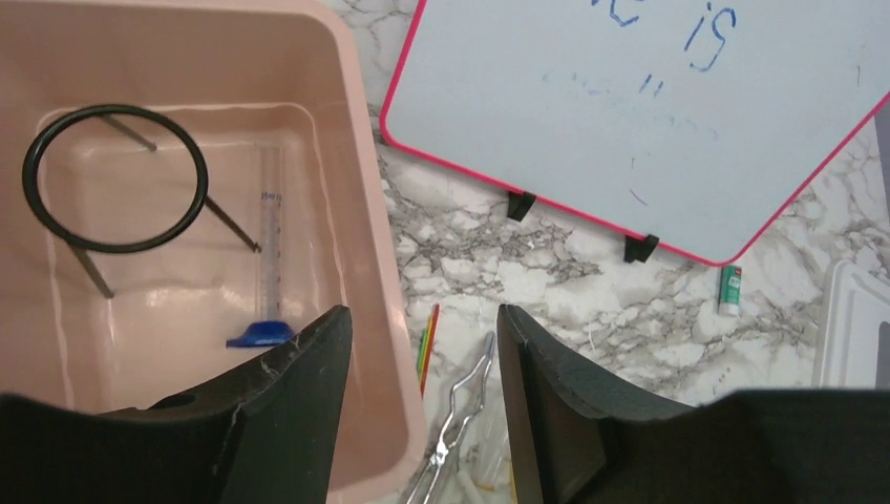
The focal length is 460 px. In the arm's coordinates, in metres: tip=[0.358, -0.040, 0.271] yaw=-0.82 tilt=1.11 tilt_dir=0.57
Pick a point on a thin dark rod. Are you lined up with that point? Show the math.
Thin dark rod: pixel (93, 272)
Where the gripper would land if it went straight down: (332, 339)
Offset right in the image ≈ -0.172 m
Offset up in the image ≈ 0.044 m
Image right, in the arm's axes = (cos(yaw), sin(yaw)) = (cos(-0.82), sin(-0.82)) = (0.682, -0.731)
Image up, in the arm's axes = (-sin(yaw), cos(yaw)) = (0.731, 0.682)
Move = offset right * image right + offset up * image up = -0.172 * (0.682, -0.731) + 0.044 * (0.731, 0.682) = (-0.085, 0.156) m
New position = tip + move = (0.358, -0.040) + (-0.085, 0.156) = (0.273, 0.116) m
Length of the move = sqrt((-0.085)^2 + 0.156^2) = 0.178 m
Lined up (within 0.02 m)? 0.178 >= 0.02, so no
